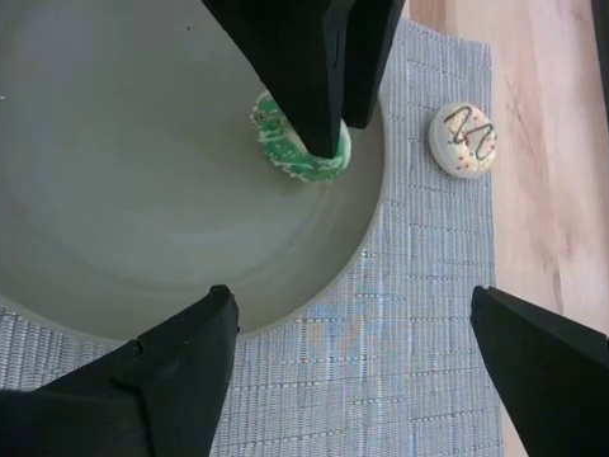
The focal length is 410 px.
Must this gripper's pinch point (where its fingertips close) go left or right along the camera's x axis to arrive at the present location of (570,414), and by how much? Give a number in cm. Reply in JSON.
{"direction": "right", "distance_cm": 3.3}

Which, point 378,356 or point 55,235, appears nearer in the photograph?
point 55,235

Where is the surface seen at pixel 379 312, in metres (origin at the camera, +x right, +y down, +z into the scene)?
(0.042, 0.046, 0.225)

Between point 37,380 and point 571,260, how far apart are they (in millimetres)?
341

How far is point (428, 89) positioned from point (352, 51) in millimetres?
121

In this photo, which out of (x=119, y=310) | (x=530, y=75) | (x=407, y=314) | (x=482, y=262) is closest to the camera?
(x=119, y=310)

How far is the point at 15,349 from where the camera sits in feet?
0.505

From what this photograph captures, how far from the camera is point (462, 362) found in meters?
0.244

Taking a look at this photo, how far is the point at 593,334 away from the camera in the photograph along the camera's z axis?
74 mm

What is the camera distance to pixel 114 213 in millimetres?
172

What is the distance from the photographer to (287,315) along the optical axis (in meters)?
0.175

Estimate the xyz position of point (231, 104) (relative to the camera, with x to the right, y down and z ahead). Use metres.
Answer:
(-0.035, -0.060, 0.201)

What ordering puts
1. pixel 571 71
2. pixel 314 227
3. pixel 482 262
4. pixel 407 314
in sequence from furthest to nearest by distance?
pixel 571 71, pixel 482 262, pixel 407 314, pixel 314 227

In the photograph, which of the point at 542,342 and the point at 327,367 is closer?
the point at 542,342

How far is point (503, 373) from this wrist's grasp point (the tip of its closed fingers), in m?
0.038

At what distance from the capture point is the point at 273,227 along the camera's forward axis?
0.199m

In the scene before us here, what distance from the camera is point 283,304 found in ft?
0.596

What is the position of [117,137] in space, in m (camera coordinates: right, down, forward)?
(-0.080, -0.039, 0.178)

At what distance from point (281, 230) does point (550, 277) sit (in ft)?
0.700

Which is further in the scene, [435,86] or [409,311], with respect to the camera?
[435,86]

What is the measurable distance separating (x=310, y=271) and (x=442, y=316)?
99 mm

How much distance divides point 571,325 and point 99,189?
169mm

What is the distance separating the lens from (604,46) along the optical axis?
37.0cm

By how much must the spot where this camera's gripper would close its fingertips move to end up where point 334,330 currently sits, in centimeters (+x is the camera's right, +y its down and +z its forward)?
(0.1, 3.3, 10.2)

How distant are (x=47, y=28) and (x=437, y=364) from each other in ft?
0.825

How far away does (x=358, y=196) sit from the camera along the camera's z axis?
8.32 inches

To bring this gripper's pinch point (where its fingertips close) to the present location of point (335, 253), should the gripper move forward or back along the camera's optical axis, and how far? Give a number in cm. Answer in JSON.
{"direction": "forward", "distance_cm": 9.0}
